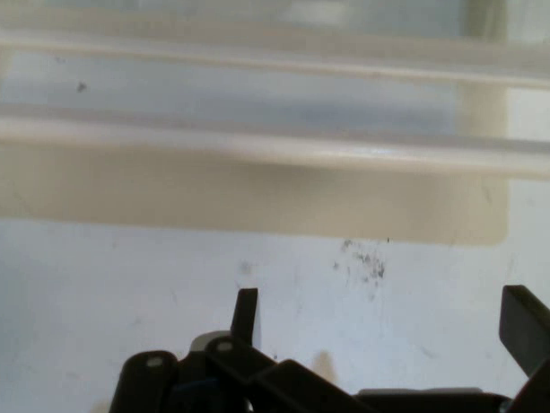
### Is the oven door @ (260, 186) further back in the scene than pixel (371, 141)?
yes

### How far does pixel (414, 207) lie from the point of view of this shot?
Pixel (414, 207) lies at roughly 38.4 cm from the camera.

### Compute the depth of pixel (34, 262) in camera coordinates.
The distance from the camera to pixel (34, 262) is 35.5 cm.

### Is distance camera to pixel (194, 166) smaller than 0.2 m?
no

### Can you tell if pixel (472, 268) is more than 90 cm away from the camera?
no

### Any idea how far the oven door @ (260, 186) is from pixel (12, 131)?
From the oven door @ (260, 186) to pixel (12, 131) it is 16.9 cm.

